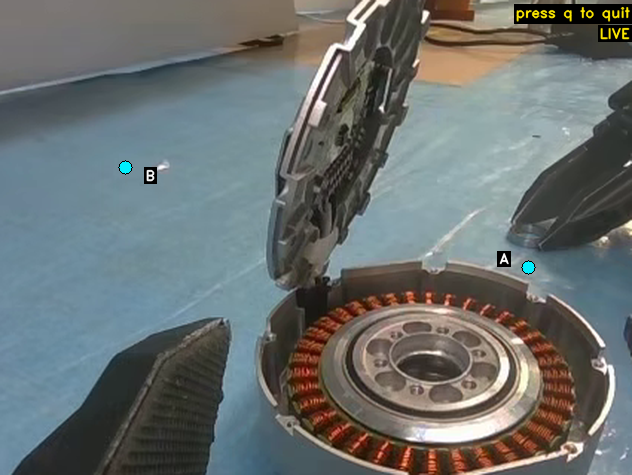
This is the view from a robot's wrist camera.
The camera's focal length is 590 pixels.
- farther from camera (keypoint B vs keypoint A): keypoint B
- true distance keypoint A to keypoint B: 0.26 m
